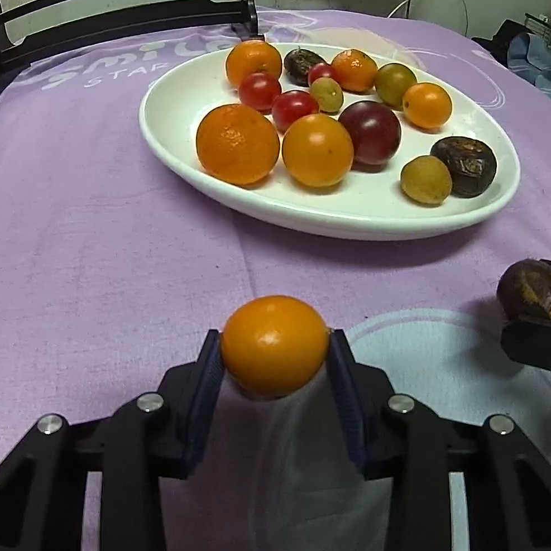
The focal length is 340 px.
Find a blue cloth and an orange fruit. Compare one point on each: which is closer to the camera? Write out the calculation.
Blue cloth: at (539, 61), depth ≈ 73.8 cm
Orange fruit: at (275, 339), depth ≈ 10.1 cm
Compare the depths: 10.1 < 73.8
Closer: orange fruit
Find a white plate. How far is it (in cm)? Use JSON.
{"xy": [368, 205], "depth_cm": 17.4}
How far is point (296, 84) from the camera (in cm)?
27.3
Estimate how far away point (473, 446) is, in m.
0.06
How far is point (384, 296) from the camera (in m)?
0.15
